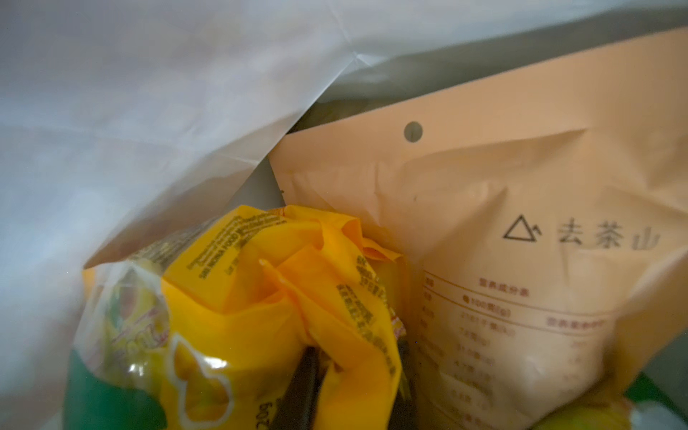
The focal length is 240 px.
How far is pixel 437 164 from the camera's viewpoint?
0.308 feet

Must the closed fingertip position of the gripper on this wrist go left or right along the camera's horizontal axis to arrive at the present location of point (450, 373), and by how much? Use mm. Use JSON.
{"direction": "right", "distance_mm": 45}

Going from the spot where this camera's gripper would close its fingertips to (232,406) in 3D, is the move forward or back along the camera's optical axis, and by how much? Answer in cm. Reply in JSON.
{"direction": "back", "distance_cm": 1.9}

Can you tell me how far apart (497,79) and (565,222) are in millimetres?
46

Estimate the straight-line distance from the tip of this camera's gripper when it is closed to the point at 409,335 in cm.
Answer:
4.2

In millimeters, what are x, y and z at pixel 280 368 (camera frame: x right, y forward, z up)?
(-19, 79, -45)

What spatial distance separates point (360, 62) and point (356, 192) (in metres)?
0.053

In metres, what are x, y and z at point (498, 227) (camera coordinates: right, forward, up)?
(0.054, 0.081, -0.002)

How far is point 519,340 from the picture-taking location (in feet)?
0.265

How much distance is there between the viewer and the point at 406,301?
0.383 feet

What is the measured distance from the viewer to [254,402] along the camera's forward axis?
0.254ft

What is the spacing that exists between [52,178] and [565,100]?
0.145m

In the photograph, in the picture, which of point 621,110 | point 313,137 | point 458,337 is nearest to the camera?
point 621,110

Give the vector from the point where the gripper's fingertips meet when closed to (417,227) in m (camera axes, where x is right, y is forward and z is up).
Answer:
(0.034, 0.007, 0.048)

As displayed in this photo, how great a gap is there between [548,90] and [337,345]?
0.093 meters

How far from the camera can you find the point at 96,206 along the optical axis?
0.271 ft

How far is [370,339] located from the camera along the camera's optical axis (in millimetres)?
73

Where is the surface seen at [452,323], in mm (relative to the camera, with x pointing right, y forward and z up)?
(44, 95, -38)

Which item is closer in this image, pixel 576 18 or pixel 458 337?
pixel 576 18

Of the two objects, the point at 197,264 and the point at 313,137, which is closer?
the point at 197,264

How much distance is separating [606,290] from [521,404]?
0.150 feet

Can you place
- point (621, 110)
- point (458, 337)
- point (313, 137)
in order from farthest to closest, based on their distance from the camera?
point (313, 137) → point (458, 337) → point (621, 110)

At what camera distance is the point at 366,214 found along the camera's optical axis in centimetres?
12.0

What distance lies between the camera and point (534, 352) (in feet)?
0.261

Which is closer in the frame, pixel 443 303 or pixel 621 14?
pixel 621 14

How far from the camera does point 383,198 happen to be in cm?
11.1
